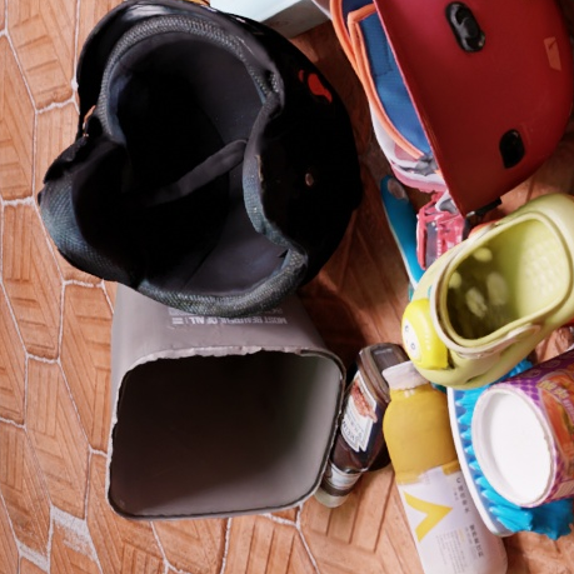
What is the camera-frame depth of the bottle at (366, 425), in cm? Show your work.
Opposite edges: (389, 343), (340, 505)
True span across the view ≈ 15.4 cm
Apparent span = √((389 − 340)² + (505 − 343)²) = 169 px
Focal length ≈ 1150 px
Distance from the camera = focal length × true span ÷ apparent span = 1150 × 15.4 ÷ 169 = 104.8 cm
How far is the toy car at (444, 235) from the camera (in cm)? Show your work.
Opposite edges: (416, 255), (465, 216)
True span across the view ≈ 4.6 cm
Apparent span = √((465 − 416)² + (255 − 216)²) = 63 px
Distance from the camera = focal length × true span ÷ apparent span = 1150 × 4.6 ÷ 63 = 84.0 cm
